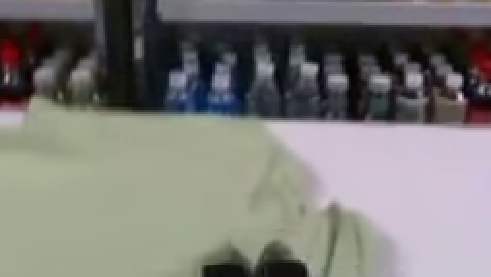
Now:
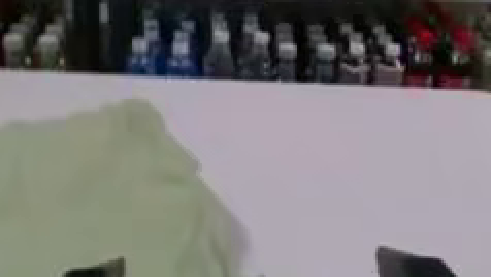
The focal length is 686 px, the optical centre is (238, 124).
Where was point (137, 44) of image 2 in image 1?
[175, 79]
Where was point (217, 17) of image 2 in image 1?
[260, 49]
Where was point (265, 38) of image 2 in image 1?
[312, 70]
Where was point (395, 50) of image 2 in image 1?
[456, 81]
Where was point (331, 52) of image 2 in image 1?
[385, 84]
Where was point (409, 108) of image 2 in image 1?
out of view
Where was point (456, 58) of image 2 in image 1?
out of view
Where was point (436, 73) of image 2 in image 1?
out of view
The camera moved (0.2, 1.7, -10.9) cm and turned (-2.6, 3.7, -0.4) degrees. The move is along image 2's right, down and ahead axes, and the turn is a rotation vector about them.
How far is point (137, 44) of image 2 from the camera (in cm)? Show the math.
In image 1: (175, 79)
Lens distortion: small
Without the rotation = (175, 79) rotated by (2.6, -3.7, 0.4) degrees = (130, 47)
Shift in x = 130 - 137 = -7 px, too small to triangulate
Estimated depth ≈ 137.6 cm
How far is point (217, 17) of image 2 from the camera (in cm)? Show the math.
In image 1: (260, 49)
Lens distortion: small
Without the rotation = (260, 49) rotated by (2.6, -3.7, 0.4) degrees = (216, 17)
Shift in x = 216 - 217 = -1 px, too small to triangulate
Estimated depth ≈ 147.1 cm
